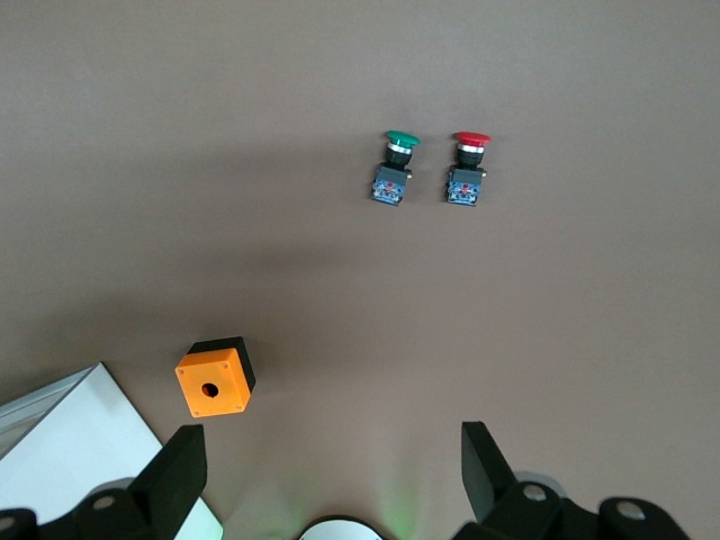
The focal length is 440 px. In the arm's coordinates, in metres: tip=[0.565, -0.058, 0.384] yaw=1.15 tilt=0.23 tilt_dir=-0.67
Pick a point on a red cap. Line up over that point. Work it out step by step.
Red cap: at (474, 140)
Spot straight below the gripper: (368, 213)
Error right in the image ≈ 0.117 m
Error up in the image ≈ 0.087 m
Image right, in the arm's axes = (cos(yaw), sin(yaw)) = (cos(1.15), sin(1.15)) = (0.408, 0.913)
Image up, in the arm's axes = (-sin(yaw), cos(yaw)) = (-0.913, 0.408)
Move = error right × image right + error up × image up = 0.117 × (0.408, 0.913) + 0.087 × (-0.913, 0.408) = (-0.032, 0.142) m
Goal = tip + move = (0.565, -0.058) + (-0.032, 0.142) = (0.533, 0.084) m
Length of the move = √((-0.032)² + 0.142²) = 0.146 m
Lined up before the move (within 0.02 m)? 0.146 ≥ 0.02, so no
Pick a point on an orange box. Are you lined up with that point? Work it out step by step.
Orange box: at (216, 377)
Spot straight below the gripper: (368, 213)
Error right in the image ≈ -0.191 m
Error up in the image ≈ -0.196 m
Image right, in the arm's axes = (cos(yaw), sin(yaw)) = (cos(1.15), sin(1.15)) = (0.408, 0.913)
Image up, in the arm's axes = (-sin(yaw), cos(yaw)) = (-0.913, 0.408)
Move = error right × image right + error up × image up = -0.191 × (0.408, 0.913) + (-0.196) × (-0.913, 0.408) = (0.101, -0.254) m
Goal = tip + move = (0.565, -0.058) + (0.101, -0.254) = (0.666, -0.312) m
Length of the move = √(0.101² + (-0.254)²) = 0.273 m
Lined up (within 0.02 m)? 0.273 ≥ 0.02, so no
